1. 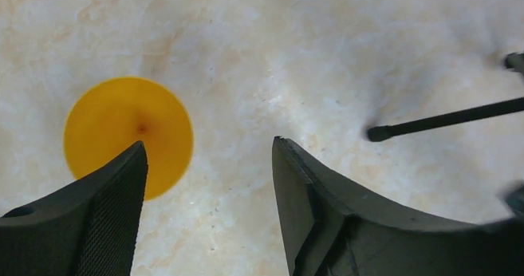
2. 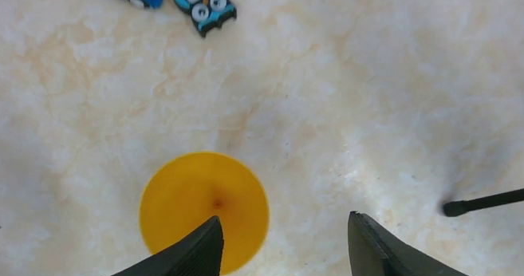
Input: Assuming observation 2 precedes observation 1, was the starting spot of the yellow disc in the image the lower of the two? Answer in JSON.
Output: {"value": "yes"}
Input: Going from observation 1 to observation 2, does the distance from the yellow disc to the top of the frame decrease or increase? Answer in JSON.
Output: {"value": "increase"}
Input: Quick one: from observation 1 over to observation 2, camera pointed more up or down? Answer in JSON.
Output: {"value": "up"}
